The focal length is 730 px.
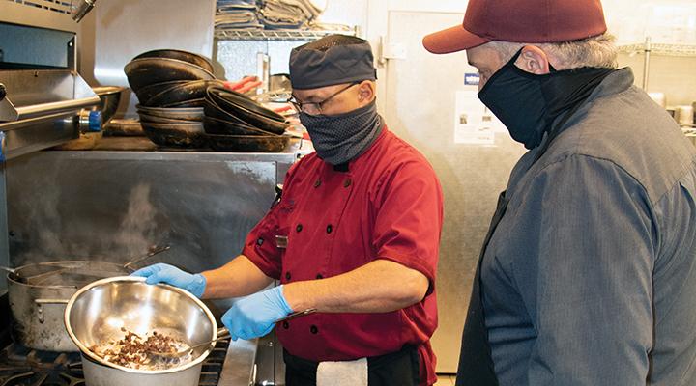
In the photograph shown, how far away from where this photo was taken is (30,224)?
87.6 inches

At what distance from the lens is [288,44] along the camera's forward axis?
426 cm

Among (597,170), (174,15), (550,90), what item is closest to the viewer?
(597,170)

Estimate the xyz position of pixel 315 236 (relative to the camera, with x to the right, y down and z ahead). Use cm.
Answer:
(-8, 11, 192)

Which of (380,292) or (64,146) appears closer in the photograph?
(380,292)

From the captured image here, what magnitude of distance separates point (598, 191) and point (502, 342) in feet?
1.14

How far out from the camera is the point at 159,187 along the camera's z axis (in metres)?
2.21

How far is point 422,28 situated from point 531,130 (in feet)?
9.98

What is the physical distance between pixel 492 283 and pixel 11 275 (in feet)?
4.51

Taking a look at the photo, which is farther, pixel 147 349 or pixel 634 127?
pixel 147 349

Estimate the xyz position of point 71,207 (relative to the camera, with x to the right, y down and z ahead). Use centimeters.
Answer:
(-84, 5, 222)

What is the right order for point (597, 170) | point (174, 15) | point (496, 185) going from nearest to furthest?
point (597, 170) < point (174, 15) < point (496, 185)

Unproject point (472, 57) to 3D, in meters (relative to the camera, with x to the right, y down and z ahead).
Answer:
(0.23, -0.25, 1.38)

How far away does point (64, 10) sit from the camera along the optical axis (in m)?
2.01

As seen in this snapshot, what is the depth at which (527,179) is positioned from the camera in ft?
3.82

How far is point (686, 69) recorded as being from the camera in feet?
15.2

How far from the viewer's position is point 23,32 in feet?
6.65

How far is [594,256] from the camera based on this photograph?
104 centimetres

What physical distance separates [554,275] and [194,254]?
1.39 meters

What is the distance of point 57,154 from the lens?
220 cm

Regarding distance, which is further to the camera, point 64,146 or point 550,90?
point 64,146

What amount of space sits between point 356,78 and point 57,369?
106cm
